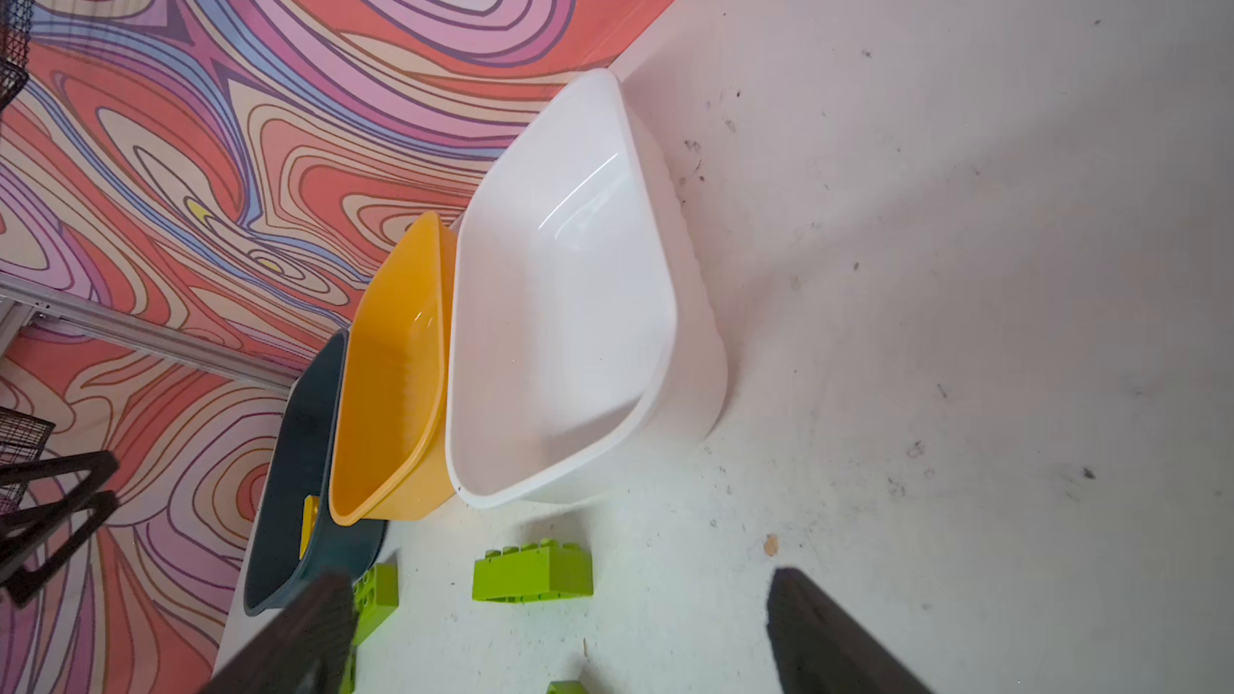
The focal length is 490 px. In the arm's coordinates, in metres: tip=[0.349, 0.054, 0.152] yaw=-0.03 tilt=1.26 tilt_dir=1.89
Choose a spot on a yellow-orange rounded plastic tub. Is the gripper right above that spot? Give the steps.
Yellow-orange rounded plastic tub: at (403, 494)
Spot straight below the gripper: (836, 640)
Error right in the image ~ -0.241 m
Error up in the image ~ 0.094 m
Image right, in the arm's axes = (cos(yaw), sin(yaw)) = (cos(-0.03), sin(-0.03)) = (1.000, -0.030)
Image up, in the arm's axes = (-sin(yaw), cos(yaw)) = (0.030, 1.000)
Move = error right * image right + error up * image up = -0.241 * (1.000, -0.030) + 0.094 * (0.030, 1.000) = (-0.238, 0.101) m
Goal = tip + move = (0.349, 0.054) + (-0.238, 0.101) = (0.111, 0.155) m
Distance to move = sqrt((-0.238)**2 + 0.101**2) = 0.259 m
Lined up (within 0.02 m)? 0.259 >= 0.02, so no
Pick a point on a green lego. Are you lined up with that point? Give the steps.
Green lego: at (530, 573)
Spot straight below the gripper: (836, 640)
Error right in the image ~ -0.127 m
Error up in the image ~ 0.033 m
Image right, in the arm's axes = (cos(yaw), sin(yaw)) = (cos(-0.03), sin(-0.03)) = (1.000, -0.030)
Image up, in the arm's axes = (-sin(yaw), cos(yaw)) = (0.030, 1.000)
Move = error right * image right + error up * image up = -0.127 * (1.000, -0.030) + 0.033 * (0.030, 1.000) = (-0.126, 0.037) m
Goal = tip + move = (0.349, 0.054) + (-0.126, 0.037) = (0.223, 0.091) m
Distance to move = sqrt((-0.126)**2 + 0.037**2) = 0.131 m
Lined up (within 0.02 m)? 0.131 >= 0.02, so no
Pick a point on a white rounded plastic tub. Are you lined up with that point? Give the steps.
White rounded plastic tub: at (589, 360)
Spot straight below the gripper: (836, 640)
Error right in the image ~ -0.099 m
Error up in the image ~ 0.148 m
Image right, in the arm's axes = (cos(yaw), sin(yaw)) = (cos(-0.03), sin(-0.03)) = (1.000, -0.030)
Image up, in the arm's axes = (-sin(yaw), cos(yaw)) = (0.030, 1.000)
Move = error right * image right + error up * image up = -0.099 * (1.000, -0.030) + 0.148 * (0.030, 1.000) = (-0.095, 0.151) m
Goal = tip + move = (0.349, 0.054) + (-0.095, 0.151) = (0.254, 0.205) m
Distance to move = sqrt((-0.095)**2 + 0.151**2) = 0.178 m
Lined up (within 0.02 m)? 0.178 >= 0.02, so no
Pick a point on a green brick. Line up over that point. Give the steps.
Green brick: at (374, 592)
Spot straight below the gripper: (836, 640)
Error right in the image ~ -0.324 m
Error up in the image ~ 0.050 m
Image right, in the arm's axes = (cos(yaw), sin(yaw)) = (cos(-0.03), sin(-0.03)) = (1.000, -0.030)
Image up, in the arm's axes = (-sin(yaw), cos(yaw)) = (0.030, 1.000)
Move = error right * image right + error up * image up = -0.324 * (1.000, -0.030) + 0.050 * (0.030, 1.000) = (-0.323, 0.060) m
Goal = tip + move = (0.349, 0.054) + (-0.323, 0.060) = (0.026, 0.114) m
Distance to move = sqrt((-0.323)**2 + 0.060**2) = 0.329 m
Lined up to begin with (within 0.02 m)? 0.329 >= 0.02, so no
